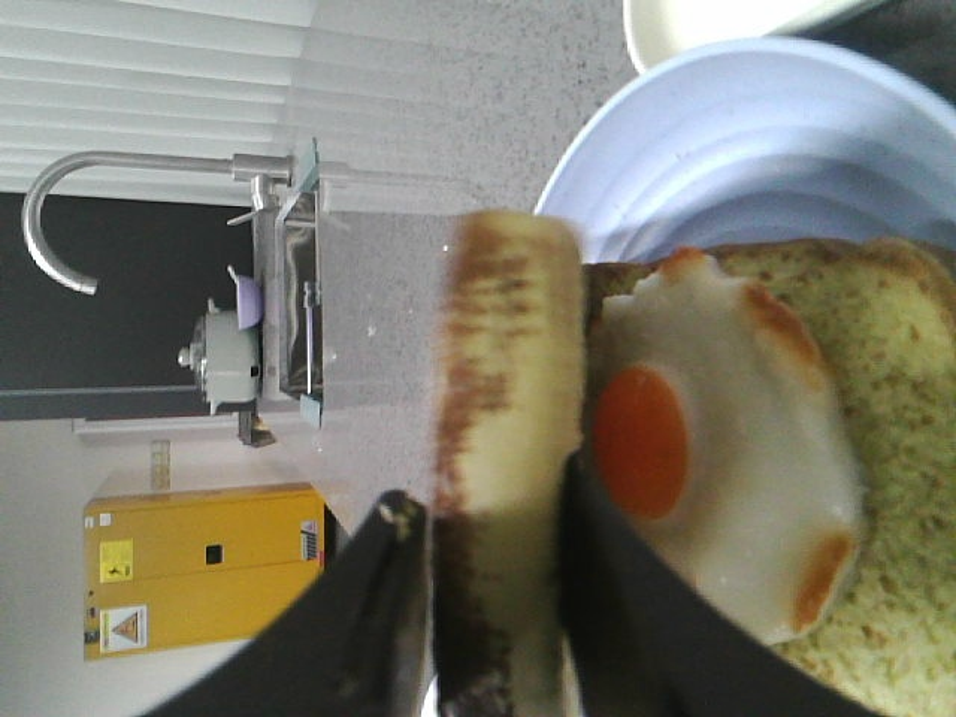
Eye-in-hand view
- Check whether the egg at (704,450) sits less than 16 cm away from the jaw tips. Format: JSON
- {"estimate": true}
